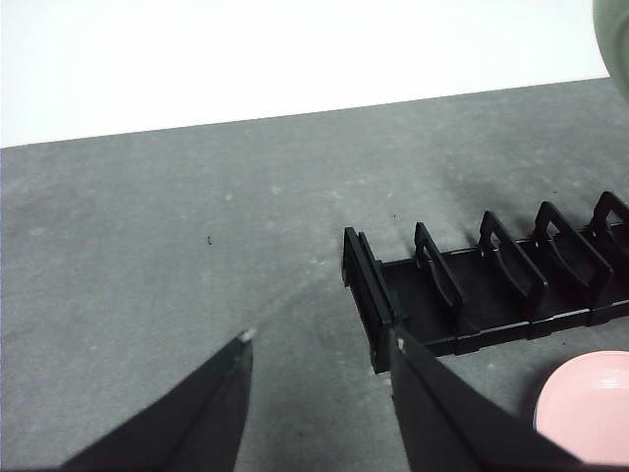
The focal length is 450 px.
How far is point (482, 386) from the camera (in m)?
0.408
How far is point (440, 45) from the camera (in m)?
0.749
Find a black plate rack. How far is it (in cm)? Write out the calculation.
Pixel: (498, 290)
Edges: (482, 218), (499, 342)
Span in pixels = √((499 − 482)² + (342 − 218)²) = 125 px
Real span ≈ 12.9 cm
Distance = focal length × real span / span in pixels = 450 × 12.9 / 125 = 46.4 cm
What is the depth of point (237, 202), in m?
0.603
